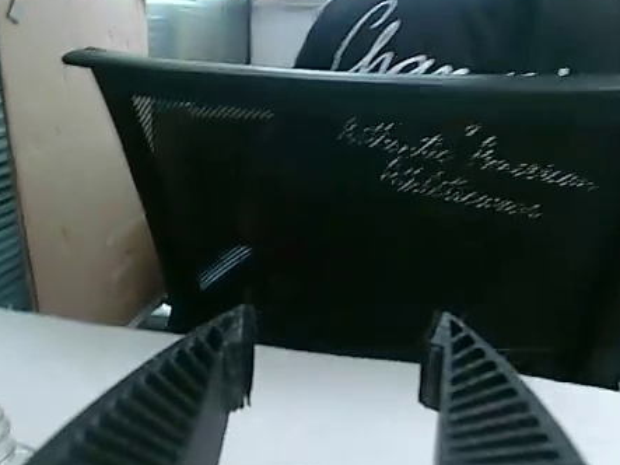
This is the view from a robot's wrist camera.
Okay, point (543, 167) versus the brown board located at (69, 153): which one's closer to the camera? point (543, 167)
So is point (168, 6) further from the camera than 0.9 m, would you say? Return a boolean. true
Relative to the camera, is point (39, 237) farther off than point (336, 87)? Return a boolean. true
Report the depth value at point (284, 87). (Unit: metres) 0.436 m
